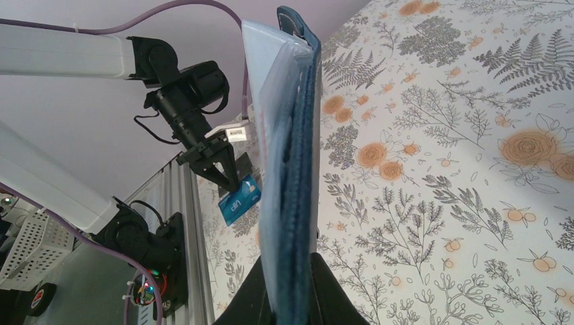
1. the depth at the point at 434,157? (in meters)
Approximately 0.354 m.
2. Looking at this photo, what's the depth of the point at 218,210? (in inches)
Maybe 21.3 in.
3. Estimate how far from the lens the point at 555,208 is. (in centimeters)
Roughly 26.0 cm.
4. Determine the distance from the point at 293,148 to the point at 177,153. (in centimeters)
Just about 75.1 cm.
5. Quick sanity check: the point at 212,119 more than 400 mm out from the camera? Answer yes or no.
Yes
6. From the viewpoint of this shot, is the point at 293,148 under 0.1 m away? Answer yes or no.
Yes
